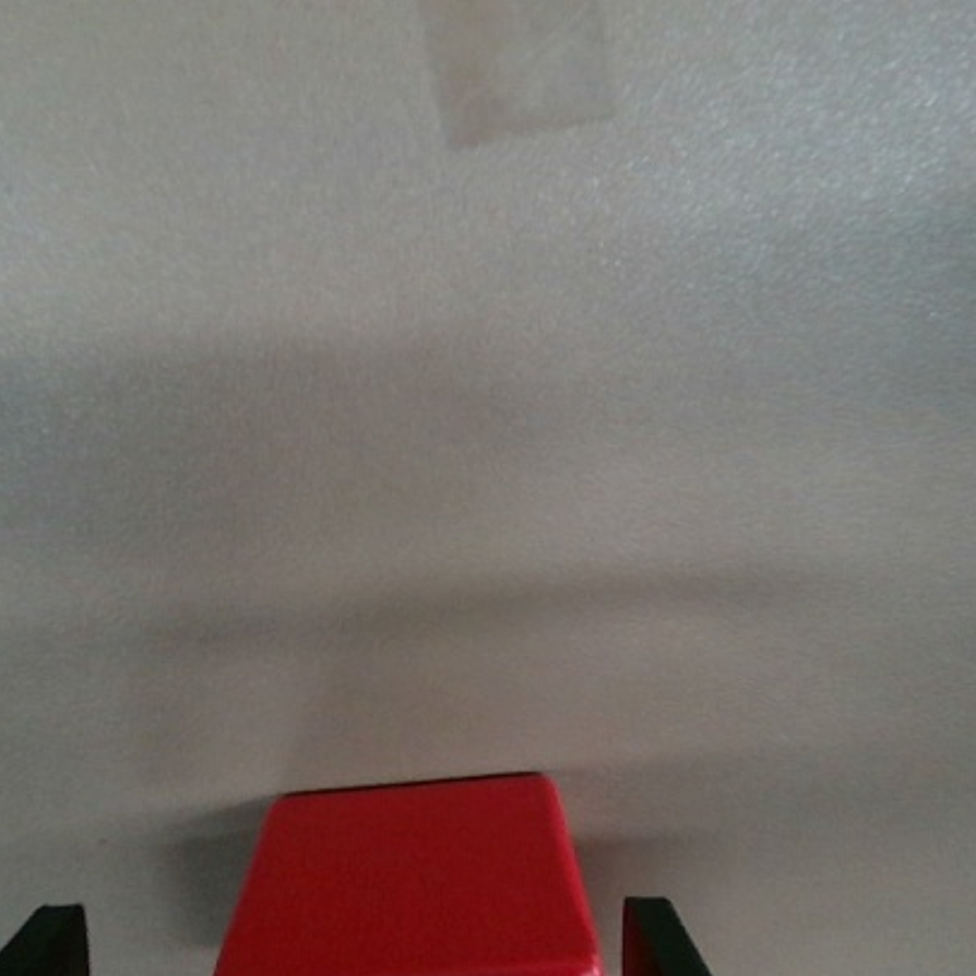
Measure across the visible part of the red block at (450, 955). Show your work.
Actual size ≈ 4.7 cm
Endpoints: (222, 955), (597, 955)
Apparent size = 597 - 222 = 375 px
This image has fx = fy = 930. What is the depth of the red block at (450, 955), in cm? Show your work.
Depth = focal length * actual size / apparent size = 930 * 4.7 / 375 = 11.7 cm
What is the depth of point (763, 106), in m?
0.126
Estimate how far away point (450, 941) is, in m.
0.118
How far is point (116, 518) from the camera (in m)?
0.141
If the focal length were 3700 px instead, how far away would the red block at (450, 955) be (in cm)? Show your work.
Depth = focal length * actual size / apparent size = 3700 * 4.7 / 375 = 46.4 cm
